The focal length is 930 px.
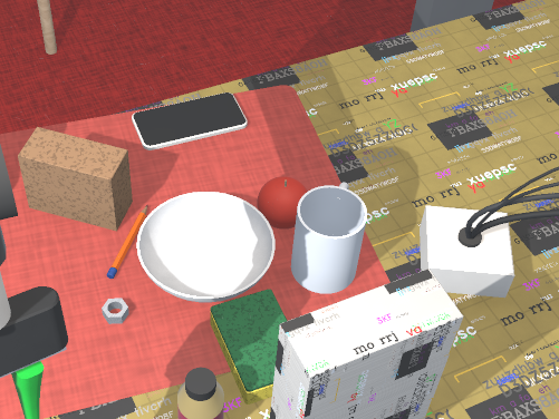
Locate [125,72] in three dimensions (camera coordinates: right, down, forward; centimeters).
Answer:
(-37.8, -33.5, 229.8)

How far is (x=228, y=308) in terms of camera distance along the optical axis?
1029mm

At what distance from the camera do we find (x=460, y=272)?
42.16 inches

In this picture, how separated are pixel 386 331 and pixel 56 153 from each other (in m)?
0.48

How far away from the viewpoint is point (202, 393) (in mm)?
886

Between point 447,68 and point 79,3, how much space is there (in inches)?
54.24

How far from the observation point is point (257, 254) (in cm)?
110.5

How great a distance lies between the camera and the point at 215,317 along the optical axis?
1.02 meters

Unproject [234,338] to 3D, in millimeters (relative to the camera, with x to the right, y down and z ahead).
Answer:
(-48, 139, 1004)

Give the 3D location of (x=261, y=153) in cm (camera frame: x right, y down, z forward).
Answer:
(-2.4, -7.5, 123.6)

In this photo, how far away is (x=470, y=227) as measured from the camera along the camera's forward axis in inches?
41.75

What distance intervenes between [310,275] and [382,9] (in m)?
1.60

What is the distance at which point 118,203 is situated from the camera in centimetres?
111.4

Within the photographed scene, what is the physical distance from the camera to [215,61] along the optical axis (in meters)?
2.35

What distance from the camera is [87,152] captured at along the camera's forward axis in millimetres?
1089
